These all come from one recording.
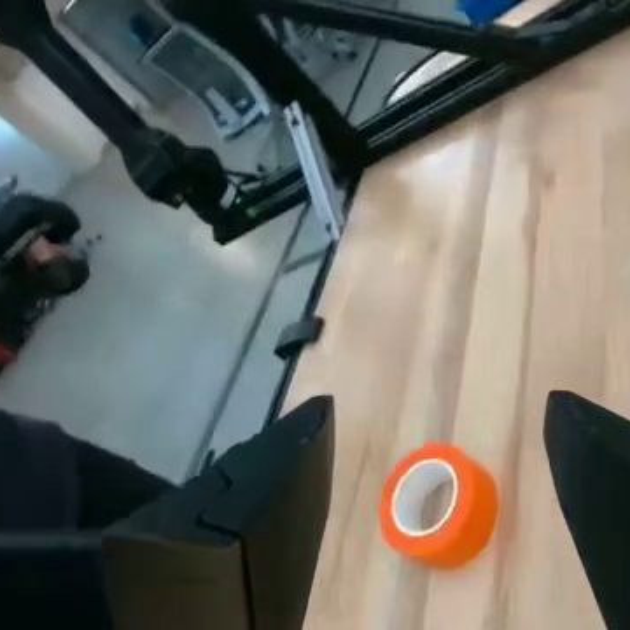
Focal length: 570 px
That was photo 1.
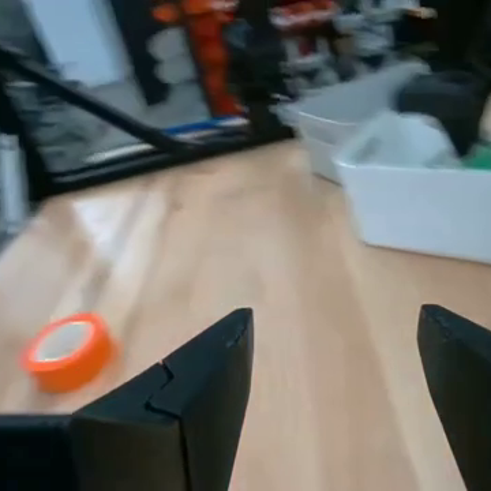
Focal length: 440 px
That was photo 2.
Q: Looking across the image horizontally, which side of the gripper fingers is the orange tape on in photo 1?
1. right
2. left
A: 1.
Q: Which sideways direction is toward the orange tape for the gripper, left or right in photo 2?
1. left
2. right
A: 1.
